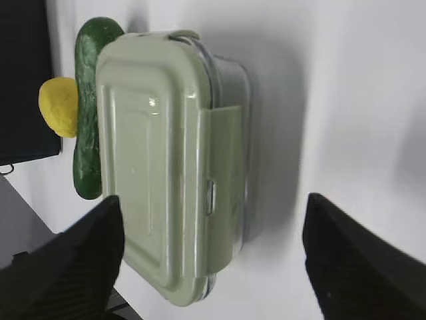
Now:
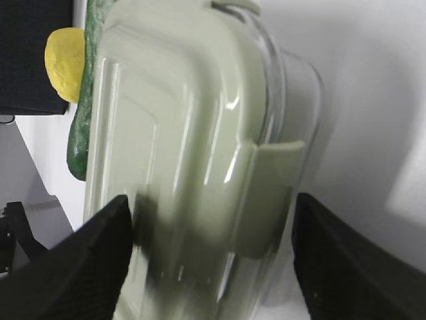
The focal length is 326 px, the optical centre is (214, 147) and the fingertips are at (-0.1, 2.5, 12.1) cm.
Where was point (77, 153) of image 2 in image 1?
[83, 175]
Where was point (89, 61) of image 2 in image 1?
[83, 97]
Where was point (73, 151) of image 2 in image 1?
[79, 173]
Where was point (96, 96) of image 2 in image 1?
[100, 115]
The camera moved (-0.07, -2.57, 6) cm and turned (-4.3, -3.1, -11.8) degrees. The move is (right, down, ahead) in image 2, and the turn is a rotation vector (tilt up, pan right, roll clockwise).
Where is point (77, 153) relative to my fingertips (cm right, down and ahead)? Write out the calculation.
Match in image 1: (83, 175)
Lens distortion: small
With the camera's turn undone = (83, 175) rotated by (4.3, 3.1, 11.8) degrees = (103, 125)
Disparity in y = 125 - 153 = -28 px
Pixels from centre = 125 - 147 = -22 px
Depth = (focal length * move down - pixels from centre * move ahead) / disparity = (326 * (-2.57) - (-22) * 6) / (-28) = (-837.82 - (-132)) / (-28) = -705.82 / (-28) = 25.2 cm
Right of the camera = (x - centre x) * depth / focal length = (77 - 214) * 25.2 / 326 = -10.6 cm
Down from the camera = (y - centre y) * depth / focal length = (153 - 147) * 25.2 / 326 = 0.5 cm
From the fingertips = (right, down, depth) - fingertips = (-10.6, 0.5, 25.2) - (-0.1, 2.5, 12.1) = (-10.5, -2.0, 13.1) cm
Between the fingers? no
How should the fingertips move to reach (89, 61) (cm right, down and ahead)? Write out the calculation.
Match in image 1: (83, 97)
Lens distortion: small
With the camera's turn undone = (83, 97) rotated by (4.3, 3.1, 11.8) degrees = (116, 49)
Disparity in x = 116 - 89 = 27 px
Pixels from centre = 116 - 214 = -98 px
Depth = (focal length * move right - pixels from centre * move ahead) / disparity = (326 * (-0.07) - (-98) * 6) / 27 = (-22.82 - (-588)) / 27 = 565.18 / 27 = 20.9 cm
Right of the camera = (x - centre x) * depth / focal length = (89 - 214) * 20.9 / 326 = -8.0 cm
Down from the camera = (y - centre y) * depth / focal length = (61 - 147) * 20.9 / 326 = -5.5 cm
From the fingertips = (right, down, depth) - fingertips = (-8.0, -5.5, 20.9) - (-0.1, 2.5, 12.1) = (-7.9, -8.0, 8.8) cm
Between the fingers? no
